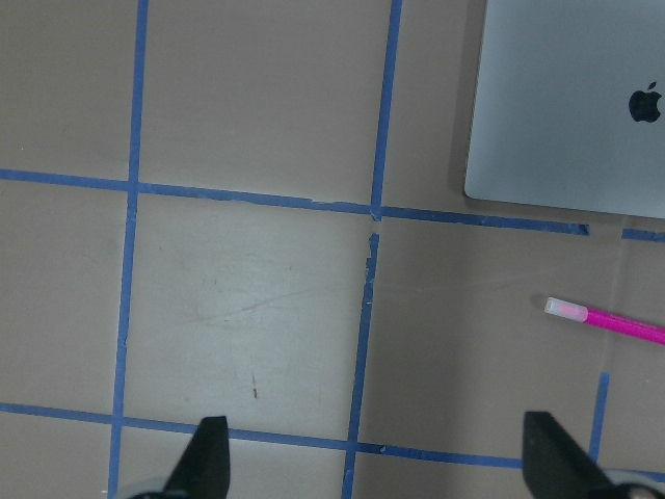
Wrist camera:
Prompt: Estimate the sideways and vertical offset of the notebook from the gripper's line of sight.
Response: right 20.4 cm, up 14.4 cm

Prompt: Q: how far are the fingertips from the pen?
Response: 36.2 cm

